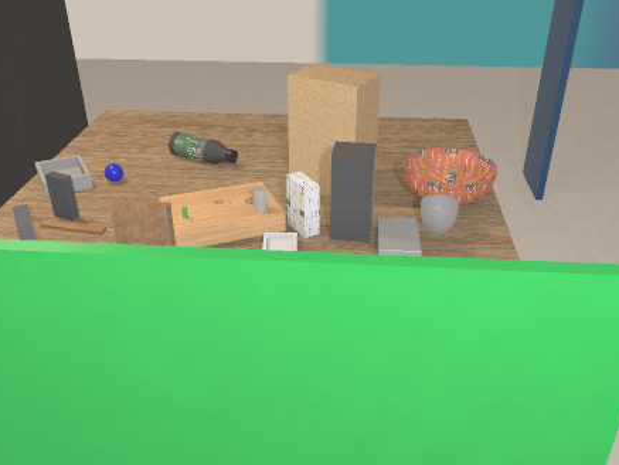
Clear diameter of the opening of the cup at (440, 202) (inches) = 2.5
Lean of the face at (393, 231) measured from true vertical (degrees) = 90
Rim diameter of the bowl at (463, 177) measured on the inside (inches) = 6.9
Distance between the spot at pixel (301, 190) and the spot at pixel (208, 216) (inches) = 6.8
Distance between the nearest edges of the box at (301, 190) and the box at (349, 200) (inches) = 0.9
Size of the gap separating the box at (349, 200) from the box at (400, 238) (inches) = 0.4
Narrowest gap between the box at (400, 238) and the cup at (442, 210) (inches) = 0.4
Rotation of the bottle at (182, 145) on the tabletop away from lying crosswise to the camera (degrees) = 29
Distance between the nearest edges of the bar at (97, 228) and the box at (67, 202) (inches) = 0.5
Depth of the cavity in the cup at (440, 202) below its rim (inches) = 1.9
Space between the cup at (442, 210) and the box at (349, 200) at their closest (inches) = 3.4
